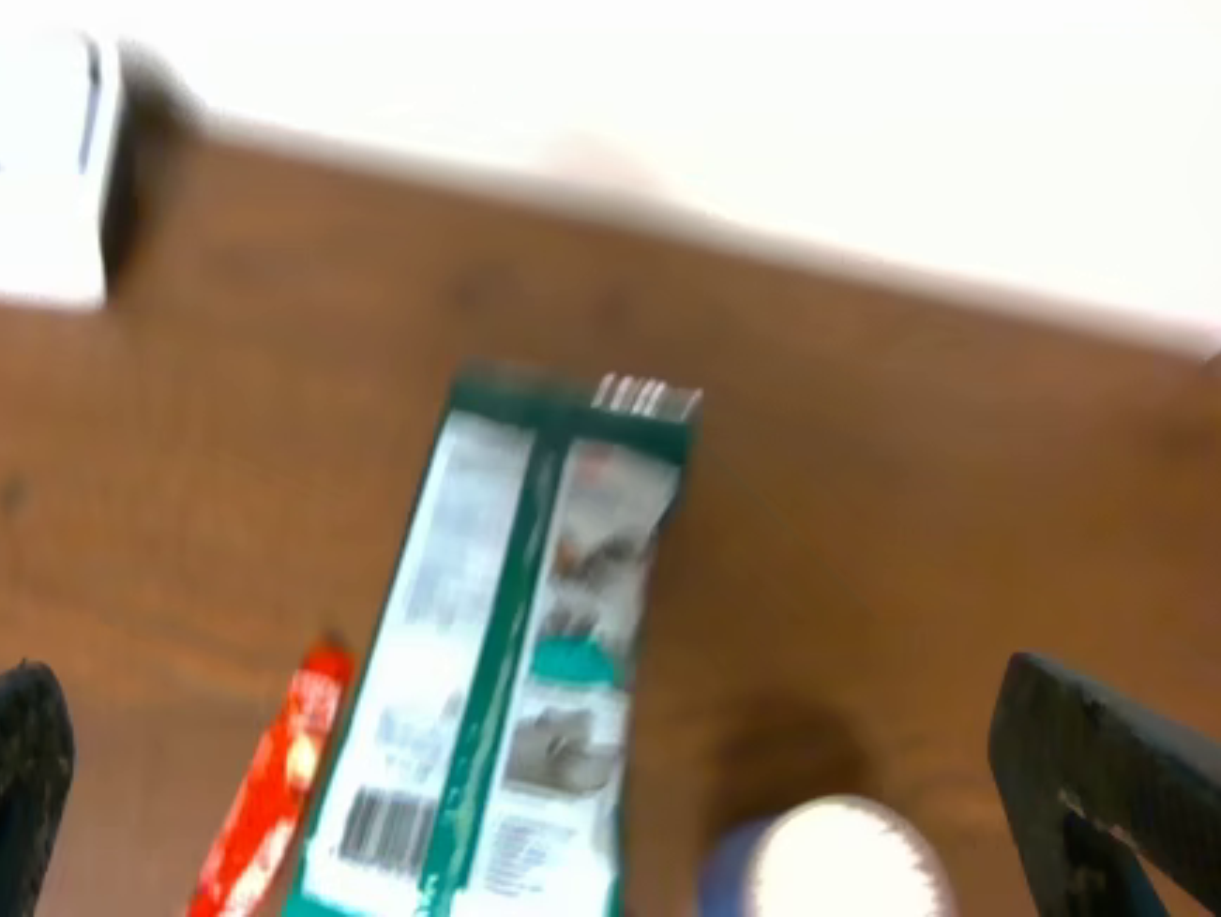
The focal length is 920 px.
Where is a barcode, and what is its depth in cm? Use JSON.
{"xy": [384, 845], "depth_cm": 38.6}
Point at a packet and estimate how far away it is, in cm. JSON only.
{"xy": [471, 808], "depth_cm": 39.2}
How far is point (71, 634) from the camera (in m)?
0.428
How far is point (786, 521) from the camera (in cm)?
52.9
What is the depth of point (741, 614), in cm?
49.6
